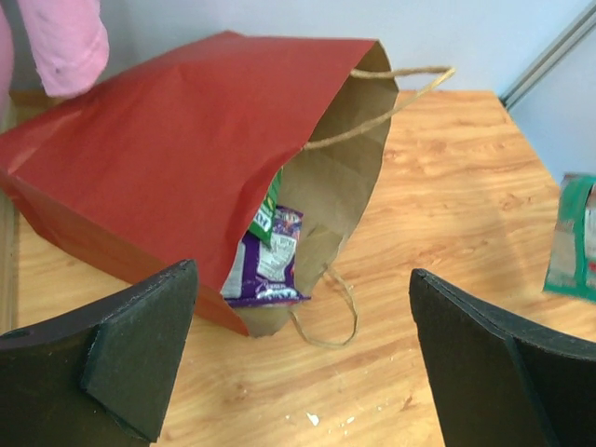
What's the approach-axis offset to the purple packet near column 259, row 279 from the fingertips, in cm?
12.5 cm forward.
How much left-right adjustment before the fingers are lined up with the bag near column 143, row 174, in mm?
That's 122 mm to the left.
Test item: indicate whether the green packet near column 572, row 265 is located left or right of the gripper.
right
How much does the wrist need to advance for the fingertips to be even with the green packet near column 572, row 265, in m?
Roughly 0.169 m.
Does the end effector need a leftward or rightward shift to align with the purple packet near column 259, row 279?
Left for the purple packet near column 259, row 279.
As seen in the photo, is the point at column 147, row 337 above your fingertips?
No.
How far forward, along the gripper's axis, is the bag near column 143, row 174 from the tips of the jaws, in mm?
About 120 mm, forward only.
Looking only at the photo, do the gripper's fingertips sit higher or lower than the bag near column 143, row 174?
The gripper's fingertips are lower in the photo.
